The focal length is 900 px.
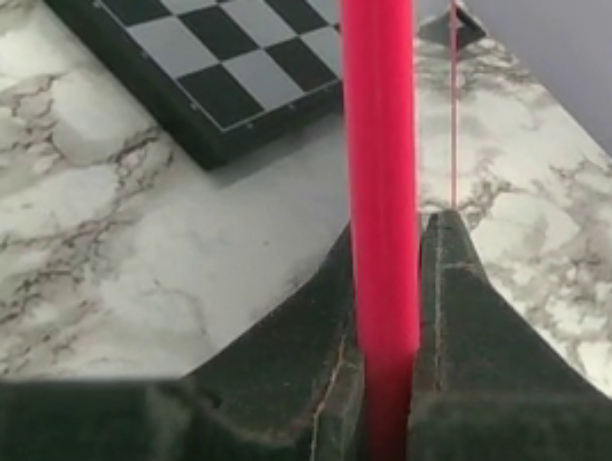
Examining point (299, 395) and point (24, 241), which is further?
point (24, 241)

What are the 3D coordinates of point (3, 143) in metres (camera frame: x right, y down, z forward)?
(-0.122, -0.037, 0.388)

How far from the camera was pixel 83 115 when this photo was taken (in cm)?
42.1

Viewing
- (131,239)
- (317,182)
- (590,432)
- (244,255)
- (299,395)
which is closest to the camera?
(590,432)

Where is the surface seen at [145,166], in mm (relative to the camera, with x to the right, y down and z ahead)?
(-71, -30, 422)

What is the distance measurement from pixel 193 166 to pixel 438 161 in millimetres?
176

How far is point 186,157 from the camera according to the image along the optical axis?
438 millimetres

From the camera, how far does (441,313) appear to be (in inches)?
3.92

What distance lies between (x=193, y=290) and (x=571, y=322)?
237 millimetres

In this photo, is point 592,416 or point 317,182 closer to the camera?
point 592,416

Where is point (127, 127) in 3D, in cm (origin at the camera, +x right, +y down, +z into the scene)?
(-8.2, -4.9, 43.1)

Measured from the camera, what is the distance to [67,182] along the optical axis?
15.44 inches

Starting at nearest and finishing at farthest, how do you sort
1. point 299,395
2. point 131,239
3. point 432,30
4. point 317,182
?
1. point 299,395
2. point 131,239
3. point 317,182
4. point 432,30

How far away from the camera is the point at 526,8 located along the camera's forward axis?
2.438 feet

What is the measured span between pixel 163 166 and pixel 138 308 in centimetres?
8.2

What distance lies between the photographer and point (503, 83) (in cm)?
66.8

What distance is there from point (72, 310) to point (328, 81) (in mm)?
210

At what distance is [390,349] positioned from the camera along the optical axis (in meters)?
0.090

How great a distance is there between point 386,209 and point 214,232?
32.9 centimetres

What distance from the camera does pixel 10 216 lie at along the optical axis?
367 millimetres

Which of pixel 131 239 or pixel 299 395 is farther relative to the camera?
pixel 131 239

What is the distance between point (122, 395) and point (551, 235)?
55.3 centimetres

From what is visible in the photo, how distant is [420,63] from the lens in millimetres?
614
